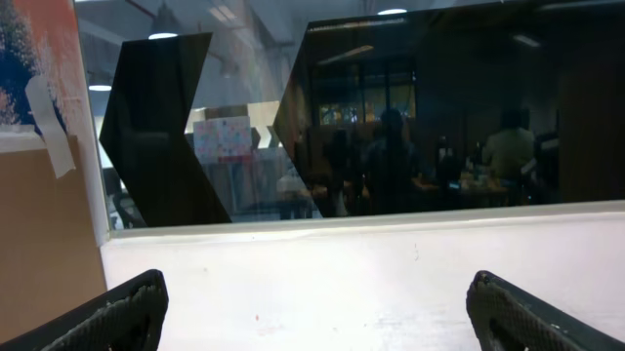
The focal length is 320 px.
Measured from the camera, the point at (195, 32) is 68 cm away.
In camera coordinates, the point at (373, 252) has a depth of 67 cm.
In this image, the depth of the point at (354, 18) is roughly 65 cm.
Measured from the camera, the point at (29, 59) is 58 cm away.
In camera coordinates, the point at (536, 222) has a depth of 64 cm.
